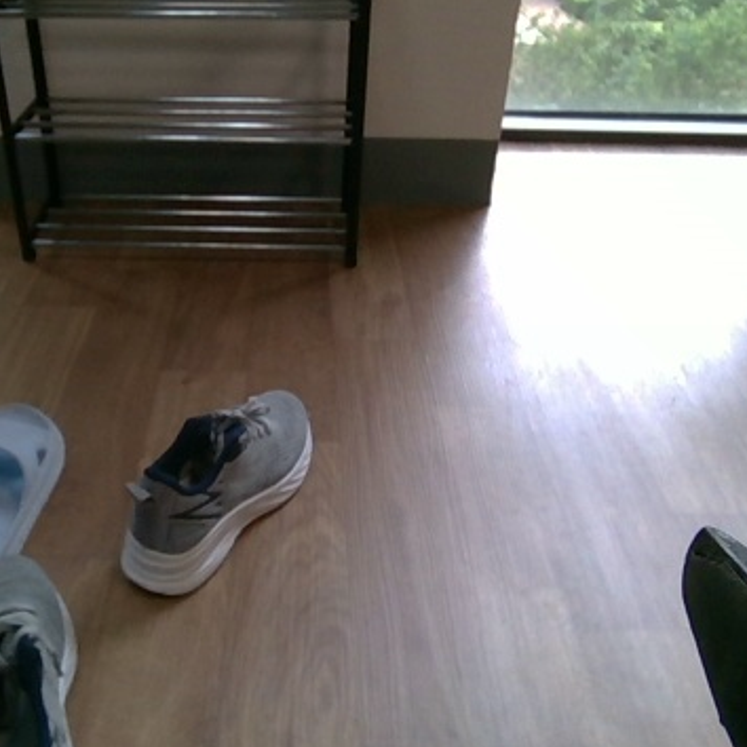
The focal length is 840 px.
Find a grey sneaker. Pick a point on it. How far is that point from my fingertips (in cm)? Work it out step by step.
Where the fingertips would meet: pixel (334, 549), depth: about 10.0 cm
Grey sneaker: pixel (233, 465), depth: about 73.5 cm
Ahead = object depth - fingertip depth = 73.5 - 10.0 = 63.5 cm
Right of the fingertips: about -3.9 cm
Down from the fingertips: about 6.9 cm
Total distance = sqrt(ahead^2 + right^2 + down^2) = sqrt(63.5^2 + (-3.9)^2 + 6.9^2) = 64.0 cm
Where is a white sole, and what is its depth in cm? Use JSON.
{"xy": [163, 572], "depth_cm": 70.1}
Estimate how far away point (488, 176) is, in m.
1.353
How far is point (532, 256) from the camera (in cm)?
127.0
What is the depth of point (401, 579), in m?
0.737
